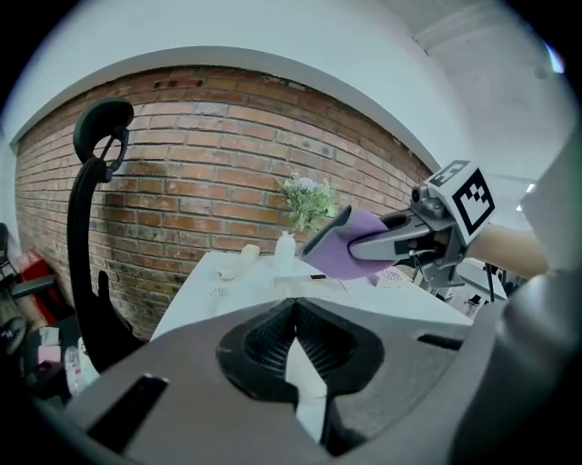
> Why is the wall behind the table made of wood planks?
It isn't wood planks; the wall behind the table is brick.
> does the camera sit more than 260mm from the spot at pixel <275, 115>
yes
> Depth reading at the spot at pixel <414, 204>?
154mm
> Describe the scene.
A white table stands in front of a brick wall, with a white bottle, leafy flowers and a few other items on or near it. On the right, a gripper with a black and white marker holds a purple cloth, and a black chair is on the left. The open jaws of another gripper are in the foreground.
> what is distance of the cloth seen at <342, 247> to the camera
186mm
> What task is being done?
A gripper is holding a cloth over a white table, perhaps to wipe it.
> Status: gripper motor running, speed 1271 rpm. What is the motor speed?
The gripper motor speed is 1271 rpm.
